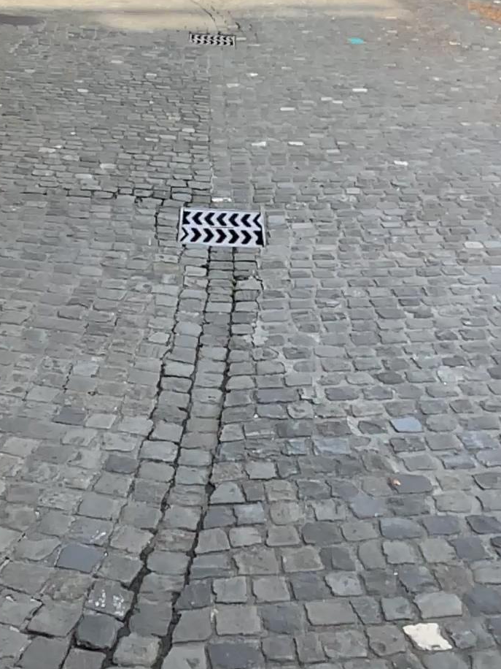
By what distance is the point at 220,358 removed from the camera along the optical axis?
376cm

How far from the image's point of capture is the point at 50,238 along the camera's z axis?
4.68m

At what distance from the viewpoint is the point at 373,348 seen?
12.6 ft

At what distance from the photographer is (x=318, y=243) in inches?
188

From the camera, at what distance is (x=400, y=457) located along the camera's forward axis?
3.19 m

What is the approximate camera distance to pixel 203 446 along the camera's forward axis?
3234mm

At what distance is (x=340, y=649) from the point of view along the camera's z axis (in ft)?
7.95

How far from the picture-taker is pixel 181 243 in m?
4.74

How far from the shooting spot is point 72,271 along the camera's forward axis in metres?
4.36
